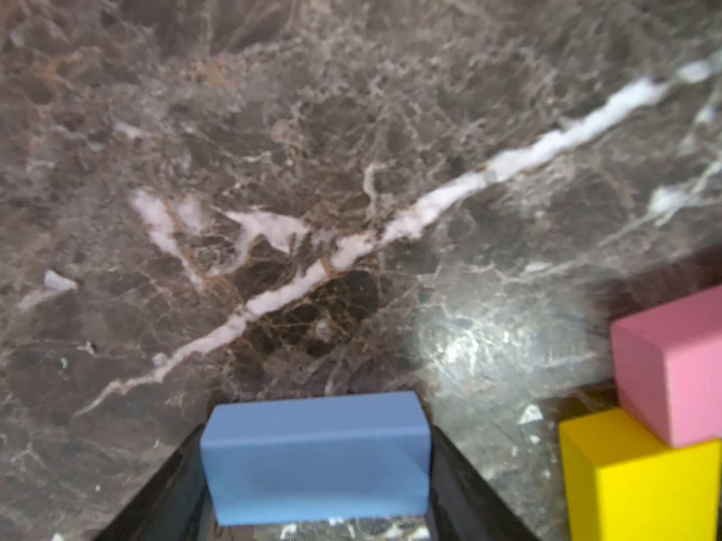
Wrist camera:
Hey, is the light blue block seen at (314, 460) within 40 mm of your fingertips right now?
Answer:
Yes
